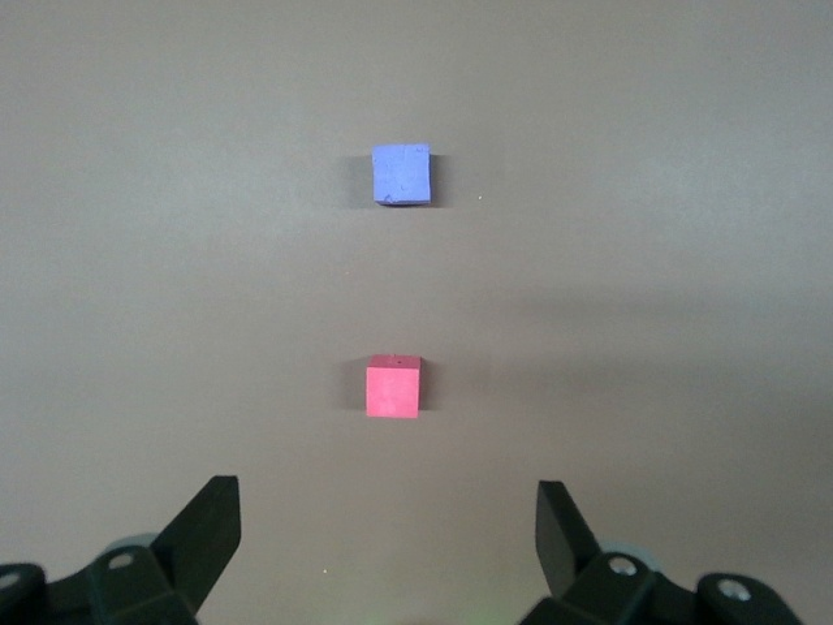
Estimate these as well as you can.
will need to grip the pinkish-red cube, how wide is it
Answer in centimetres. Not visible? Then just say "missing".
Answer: 6.1
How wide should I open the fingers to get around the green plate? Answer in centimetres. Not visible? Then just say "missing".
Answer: missing
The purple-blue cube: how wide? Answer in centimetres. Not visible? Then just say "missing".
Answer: 6.3
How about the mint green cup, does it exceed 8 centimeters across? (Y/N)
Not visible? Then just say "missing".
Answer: missing
